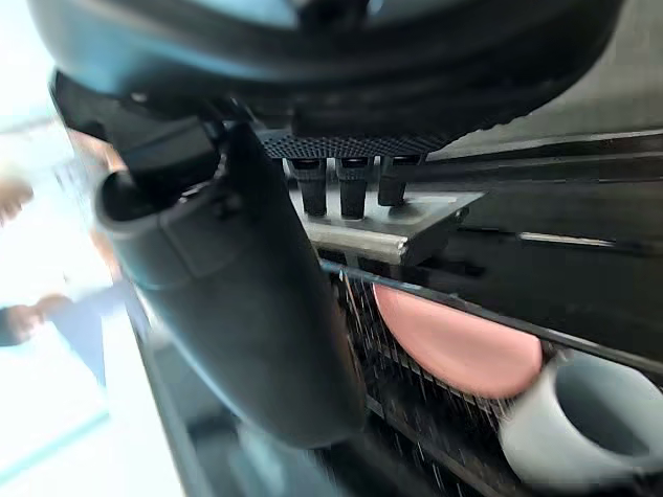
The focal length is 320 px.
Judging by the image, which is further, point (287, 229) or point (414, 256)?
point (414, 256)

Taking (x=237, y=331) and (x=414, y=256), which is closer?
(x=237, y=331)

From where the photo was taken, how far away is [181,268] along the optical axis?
54mm

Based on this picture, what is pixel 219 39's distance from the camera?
43mm

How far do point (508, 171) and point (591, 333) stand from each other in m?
0.090

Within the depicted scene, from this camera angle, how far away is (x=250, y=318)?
62 millimetres

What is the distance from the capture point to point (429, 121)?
0.057 meters

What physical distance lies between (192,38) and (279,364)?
59mm

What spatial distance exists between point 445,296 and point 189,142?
77 mm

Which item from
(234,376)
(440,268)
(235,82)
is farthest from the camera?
(440,268)

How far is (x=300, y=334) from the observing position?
6.7cm

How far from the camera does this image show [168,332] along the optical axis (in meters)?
0.064

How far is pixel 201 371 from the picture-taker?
7.1 centimetres

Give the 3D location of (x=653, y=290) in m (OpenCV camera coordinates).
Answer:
(0.087, 0.011, 0.084)

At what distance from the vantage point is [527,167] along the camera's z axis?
0.144 meters

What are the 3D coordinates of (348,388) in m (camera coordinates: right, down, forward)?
(0.004, 0.036, 0.081)

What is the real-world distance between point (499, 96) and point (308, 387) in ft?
0.228

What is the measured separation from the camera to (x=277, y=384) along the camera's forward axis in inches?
2.79

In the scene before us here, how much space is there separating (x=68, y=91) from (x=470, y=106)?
65 millimetres

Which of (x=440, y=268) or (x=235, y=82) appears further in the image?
(x=440, y=268)

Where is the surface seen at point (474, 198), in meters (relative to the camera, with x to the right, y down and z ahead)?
(0.061, -0.021, 0.134)

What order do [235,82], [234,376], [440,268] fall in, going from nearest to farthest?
[235,82]
[234,376]
[440,268]

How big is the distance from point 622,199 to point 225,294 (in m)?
0.147
